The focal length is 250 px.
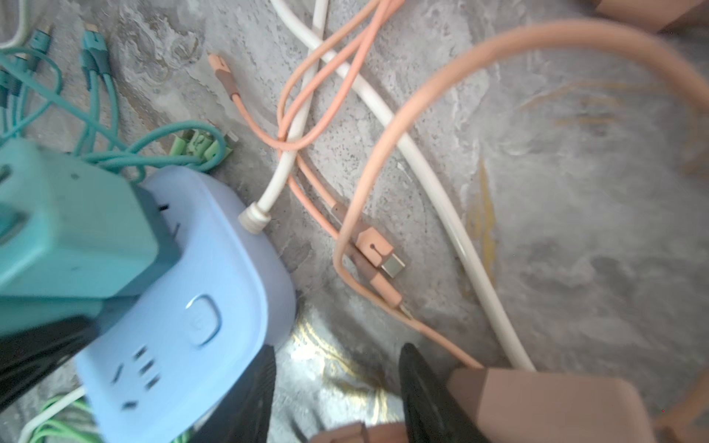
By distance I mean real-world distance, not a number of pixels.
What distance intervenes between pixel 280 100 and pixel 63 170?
85 mm

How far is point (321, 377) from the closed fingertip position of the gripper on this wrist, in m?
0.031

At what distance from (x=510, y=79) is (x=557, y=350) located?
9.6 centimetres

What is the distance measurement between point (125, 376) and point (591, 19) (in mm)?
220

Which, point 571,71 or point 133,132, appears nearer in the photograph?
point 571,71

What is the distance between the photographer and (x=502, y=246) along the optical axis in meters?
0.095

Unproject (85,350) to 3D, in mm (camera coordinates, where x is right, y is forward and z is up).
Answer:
(-110, 108, -55)

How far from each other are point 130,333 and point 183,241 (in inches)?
1.73

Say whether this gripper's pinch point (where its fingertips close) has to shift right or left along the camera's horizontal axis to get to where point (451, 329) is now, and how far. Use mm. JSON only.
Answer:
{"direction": "right", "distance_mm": 47}

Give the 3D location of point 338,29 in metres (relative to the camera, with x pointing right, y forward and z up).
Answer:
(0.000, 0.122, 0.087)

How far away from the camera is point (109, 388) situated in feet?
0.338

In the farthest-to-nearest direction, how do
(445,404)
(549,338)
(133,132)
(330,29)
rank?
1. (133,132)
2. (330,29)
3. (549,338)
4. (445,404)

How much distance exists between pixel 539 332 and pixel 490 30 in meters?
0.111

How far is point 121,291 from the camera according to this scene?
0.303ft

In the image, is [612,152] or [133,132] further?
[133,132]

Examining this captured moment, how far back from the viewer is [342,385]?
0.371ft

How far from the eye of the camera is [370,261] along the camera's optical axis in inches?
4.23

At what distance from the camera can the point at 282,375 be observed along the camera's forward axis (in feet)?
0.404

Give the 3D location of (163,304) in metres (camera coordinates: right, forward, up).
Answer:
(-0.071, 0.101, -0.033)

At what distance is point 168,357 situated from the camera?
0.326ft

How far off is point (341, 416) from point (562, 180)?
0.128 m

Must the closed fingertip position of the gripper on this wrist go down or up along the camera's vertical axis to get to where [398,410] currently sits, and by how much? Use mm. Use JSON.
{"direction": "down", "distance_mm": 26}

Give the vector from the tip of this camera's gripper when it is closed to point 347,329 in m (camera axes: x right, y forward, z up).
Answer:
(0.006, 0.019, 0.002)

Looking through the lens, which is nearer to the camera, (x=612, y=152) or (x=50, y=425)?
(x=612, y=152)

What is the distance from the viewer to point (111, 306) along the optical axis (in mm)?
95

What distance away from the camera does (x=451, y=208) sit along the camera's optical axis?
0.101 metres

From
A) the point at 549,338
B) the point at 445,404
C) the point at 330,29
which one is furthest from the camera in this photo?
the point at 330,29
